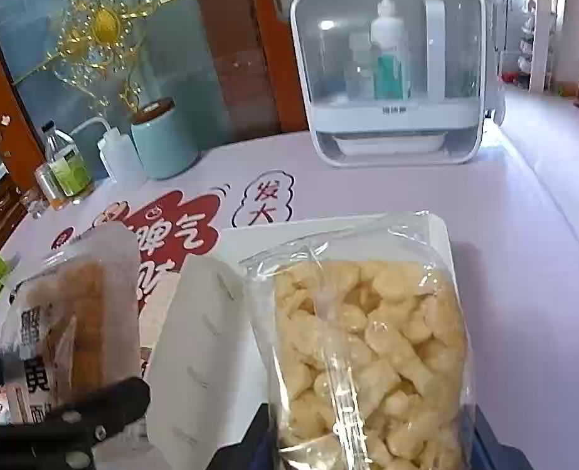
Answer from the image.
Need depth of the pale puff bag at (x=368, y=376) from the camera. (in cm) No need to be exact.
9 cm.
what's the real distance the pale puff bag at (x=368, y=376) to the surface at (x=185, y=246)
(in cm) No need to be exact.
45 cm.
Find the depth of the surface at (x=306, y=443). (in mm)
92 mm.
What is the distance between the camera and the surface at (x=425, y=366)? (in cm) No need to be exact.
9 cm.
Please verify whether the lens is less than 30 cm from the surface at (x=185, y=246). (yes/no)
No.
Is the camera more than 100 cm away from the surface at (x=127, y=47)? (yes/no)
No.
